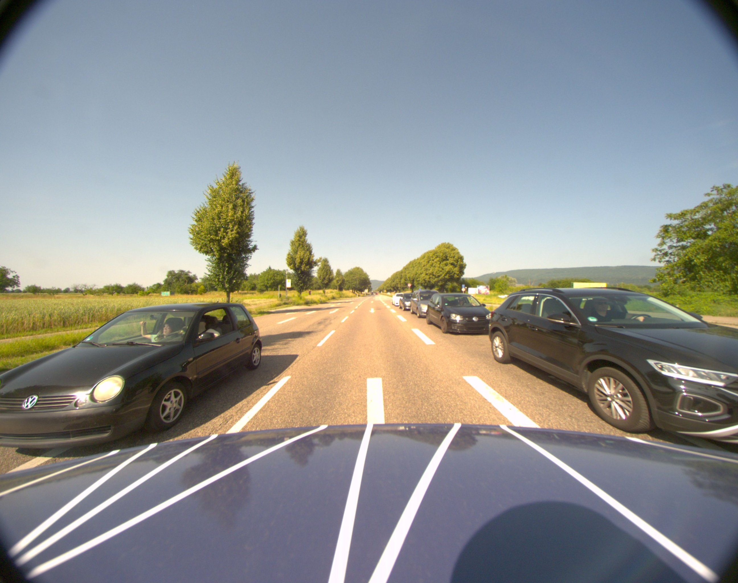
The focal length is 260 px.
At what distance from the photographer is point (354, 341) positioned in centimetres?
875

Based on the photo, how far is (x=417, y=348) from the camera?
7485 mm

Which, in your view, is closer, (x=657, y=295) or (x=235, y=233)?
(x=235, y=233)

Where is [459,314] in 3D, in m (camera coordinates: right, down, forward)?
(3.11, 0.70, 9.03)

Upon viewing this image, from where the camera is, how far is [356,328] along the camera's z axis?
11.9 meters

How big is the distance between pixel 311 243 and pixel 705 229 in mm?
42937

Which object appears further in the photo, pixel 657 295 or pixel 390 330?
pixel 657 295

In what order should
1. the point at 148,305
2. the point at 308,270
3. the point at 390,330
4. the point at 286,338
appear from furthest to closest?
the point at 308,270 → the point at 148,305 → the point at 390,330 → the point at 286,338

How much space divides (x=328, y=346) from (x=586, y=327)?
622 centimetres

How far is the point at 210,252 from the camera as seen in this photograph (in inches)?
693

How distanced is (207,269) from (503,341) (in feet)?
65.3

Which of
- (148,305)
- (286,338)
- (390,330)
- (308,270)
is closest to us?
(286,338)

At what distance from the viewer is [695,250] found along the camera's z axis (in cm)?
2082

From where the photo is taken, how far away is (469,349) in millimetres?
7384

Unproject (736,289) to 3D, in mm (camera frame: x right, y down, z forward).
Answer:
(26878, -385, 19025)

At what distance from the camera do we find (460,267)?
7819 cm

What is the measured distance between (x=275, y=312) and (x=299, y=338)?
1555cm

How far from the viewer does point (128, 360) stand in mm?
3166

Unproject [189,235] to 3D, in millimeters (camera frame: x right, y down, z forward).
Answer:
(-12426, -4057, 17793)

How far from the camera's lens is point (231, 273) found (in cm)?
1883

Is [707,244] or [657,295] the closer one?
[707,244]

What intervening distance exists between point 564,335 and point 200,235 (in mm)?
19862

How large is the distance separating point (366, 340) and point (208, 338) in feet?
17.4
